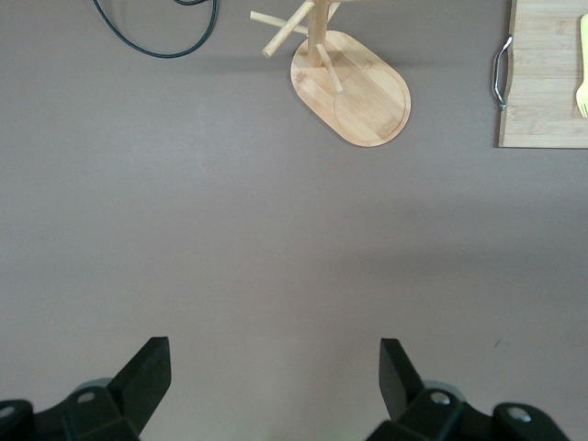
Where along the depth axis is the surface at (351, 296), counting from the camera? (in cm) 65.6
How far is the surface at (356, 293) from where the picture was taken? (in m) 0.654
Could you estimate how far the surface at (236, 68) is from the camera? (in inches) 23.8
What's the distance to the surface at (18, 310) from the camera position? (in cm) 67.6
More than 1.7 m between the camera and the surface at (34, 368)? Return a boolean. False
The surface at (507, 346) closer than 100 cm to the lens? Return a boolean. True
